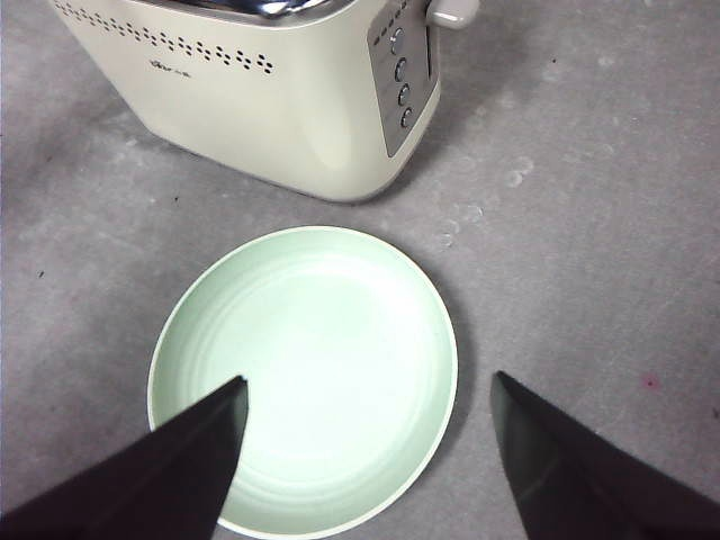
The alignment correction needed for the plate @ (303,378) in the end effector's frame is 4.5 cm left and 12.1 cm down.
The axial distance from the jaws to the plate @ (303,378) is 18.8 cm.
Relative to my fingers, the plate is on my left.
